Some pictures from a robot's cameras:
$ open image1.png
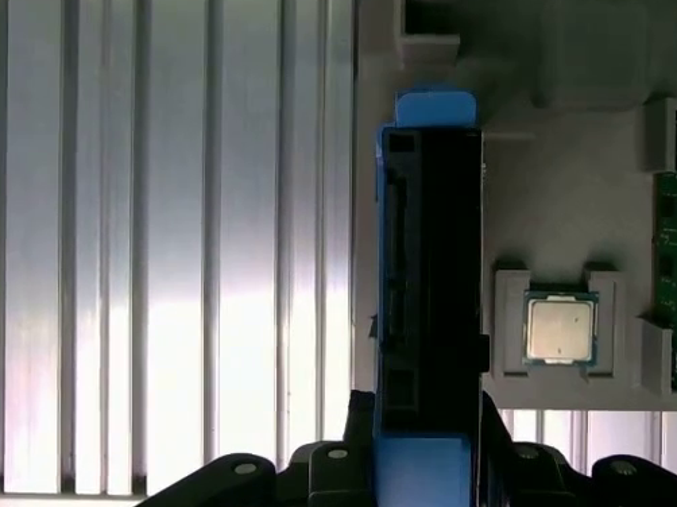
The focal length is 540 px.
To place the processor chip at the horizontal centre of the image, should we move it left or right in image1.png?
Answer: left
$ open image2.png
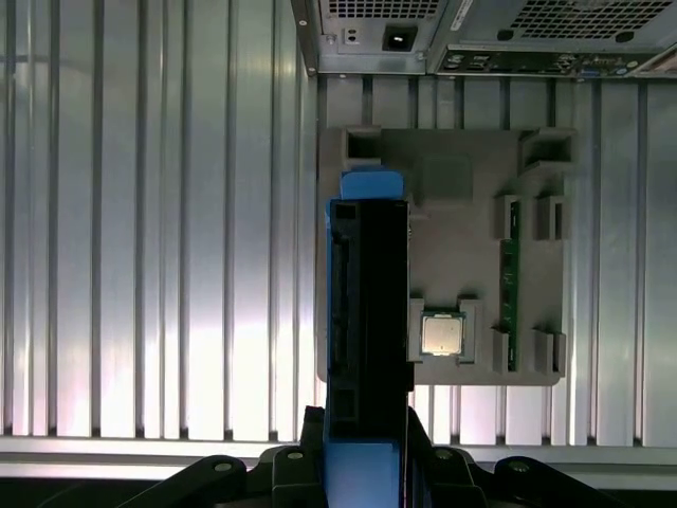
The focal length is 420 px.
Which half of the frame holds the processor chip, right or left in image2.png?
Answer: right
